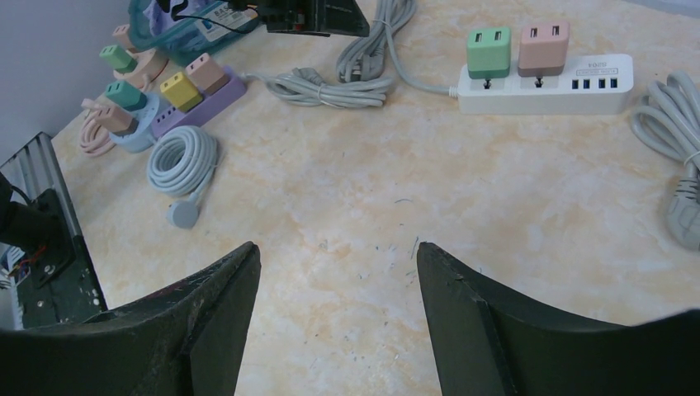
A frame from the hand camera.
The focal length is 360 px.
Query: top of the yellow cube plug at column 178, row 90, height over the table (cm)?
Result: Measured up from the table, the highest point of the yellow cube plug at column 178, row 90 is at 7.6 centimetres.
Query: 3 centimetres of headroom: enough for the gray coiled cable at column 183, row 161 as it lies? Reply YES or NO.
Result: NO
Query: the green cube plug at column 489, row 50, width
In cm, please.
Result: The real-world width of the green cube plug at column 489, row 50 is close to 4.1 centimetres.
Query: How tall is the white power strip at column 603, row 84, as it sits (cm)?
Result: The white power strip at column 603, row 84 rises 3.2 centimetres from the table.
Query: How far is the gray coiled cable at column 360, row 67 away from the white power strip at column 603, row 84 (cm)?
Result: The gray coiled cable at column 360, row 67 and the white power strip at column 603, row 84 sit about 27.4 centimetres from each other.
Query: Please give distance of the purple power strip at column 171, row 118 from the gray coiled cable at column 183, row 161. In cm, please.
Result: The estimated distance from the gray coiled cable at column 183, row 161 to the purple power strip at column 171, row 118 is 12.2 centimetres.
